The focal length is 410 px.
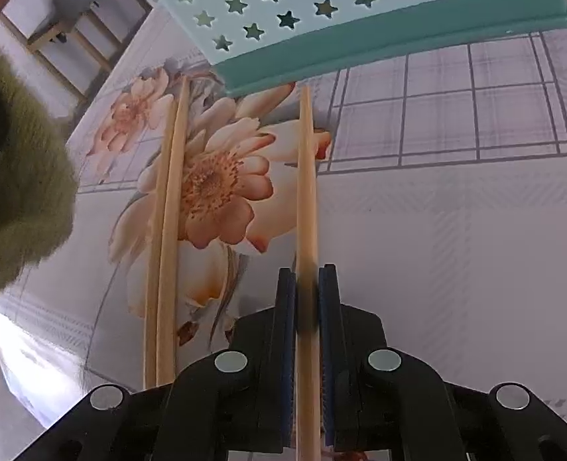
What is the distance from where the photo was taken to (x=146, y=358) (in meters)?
0.141

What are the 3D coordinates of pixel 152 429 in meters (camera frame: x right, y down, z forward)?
(-0.025, 0.039, 0.069)

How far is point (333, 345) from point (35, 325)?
193 millimetres

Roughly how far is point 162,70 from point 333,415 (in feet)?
0.869

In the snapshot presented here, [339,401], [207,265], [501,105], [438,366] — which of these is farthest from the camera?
[207,265]

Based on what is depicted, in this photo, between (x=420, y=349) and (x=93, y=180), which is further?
(x=93, y=180)

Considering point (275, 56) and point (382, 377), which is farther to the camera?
point (275, 56)

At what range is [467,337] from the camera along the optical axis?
0.331 feet

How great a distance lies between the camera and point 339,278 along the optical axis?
12.9 centimetres

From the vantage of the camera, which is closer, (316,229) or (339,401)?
(339,401)

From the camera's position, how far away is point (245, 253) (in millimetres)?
152

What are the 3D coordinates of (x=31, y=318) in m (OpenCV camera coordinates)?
(-0.149, 0.056, 0.205)

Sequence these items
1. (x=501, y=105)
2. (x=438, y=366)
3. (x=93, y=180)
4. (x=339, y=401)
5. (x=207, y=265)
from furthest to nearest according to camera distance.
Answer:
(x=93, y=180)
(x=207, y=265)
(x=501, y=105)
(x=438, y=366)
(x=339, y=401)

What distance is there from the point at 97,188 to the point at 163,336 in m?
0.128

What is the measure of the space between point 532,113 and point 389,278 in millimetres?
77

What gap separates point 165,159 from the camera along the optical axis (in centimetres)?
20.0

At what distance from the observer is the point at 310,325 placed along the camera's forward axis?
11.6cm

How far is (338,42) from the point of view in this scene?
0.538 feet

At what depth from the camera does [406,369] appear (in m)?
0.076

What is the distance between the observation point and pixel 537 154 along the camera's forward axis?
113mm

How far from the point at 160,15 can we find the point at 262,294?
323 mm

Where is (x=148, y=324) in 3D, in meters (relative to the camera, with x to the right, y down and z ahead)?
(-0.052, 0.037, 0.149)

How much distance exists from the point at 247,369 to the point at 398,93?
0.404 feet
